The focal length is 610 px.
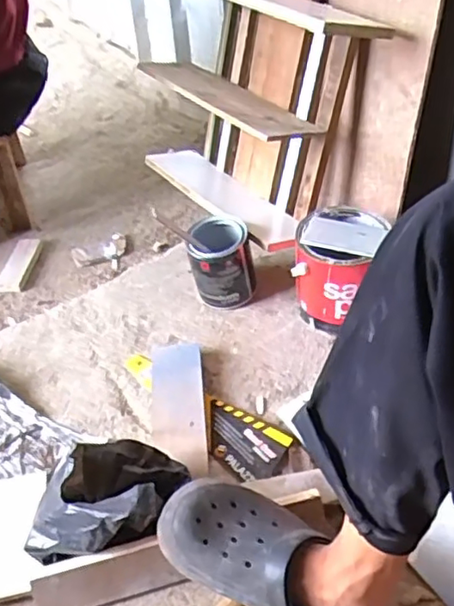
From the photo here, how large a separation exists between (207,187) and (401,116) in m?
0.393

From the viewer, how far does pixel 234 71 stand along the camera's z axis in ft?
4.038

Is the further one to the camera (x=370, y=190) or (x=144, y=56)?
(x=144, y=56)

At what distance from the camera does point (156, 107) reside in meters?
1.741

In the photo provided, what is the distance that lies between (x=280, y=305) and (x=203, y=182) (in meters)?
0.303

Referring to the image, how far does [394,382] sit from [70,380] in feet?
2.121

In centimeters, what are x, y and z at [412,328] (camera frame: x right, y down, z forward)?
(13.9, 1.9, 45.7)

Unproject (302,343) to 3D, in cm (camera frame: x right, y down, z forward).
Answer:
(12.7, 6.9, 102.7)

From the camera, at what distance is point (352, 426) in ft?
1.843

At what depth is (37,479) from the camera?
2.843 feet

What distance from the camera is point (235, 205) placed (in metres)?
1.179

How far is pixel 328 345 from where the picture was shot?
40.18 inches

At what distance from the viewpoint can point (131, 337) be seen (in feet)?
3.476

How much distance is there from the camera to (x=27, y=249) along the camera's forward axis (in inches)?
51.03

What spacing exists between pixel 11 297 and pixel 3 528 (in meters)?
0.520

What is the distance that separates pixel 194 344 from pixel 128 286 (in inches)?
8.41

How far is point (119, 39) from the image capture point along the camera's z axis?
192.3 cm

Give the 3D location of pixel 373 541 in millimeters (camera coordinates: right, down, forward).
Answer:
(137, 223, 563)

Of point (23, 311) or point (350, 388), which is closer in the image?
point (350, 388)

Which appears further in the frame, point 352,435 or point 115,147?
point 115,147

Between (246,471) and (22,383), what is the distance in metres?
0.405

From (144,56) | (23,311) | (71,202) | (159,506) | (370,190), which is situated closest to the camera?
(159,506)

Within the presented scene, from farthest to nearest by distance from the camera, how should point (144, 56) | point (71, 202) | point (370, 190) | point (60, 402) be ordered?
point (144, 56)
point (71, 202)
point (370, 190)
point (60, 402)
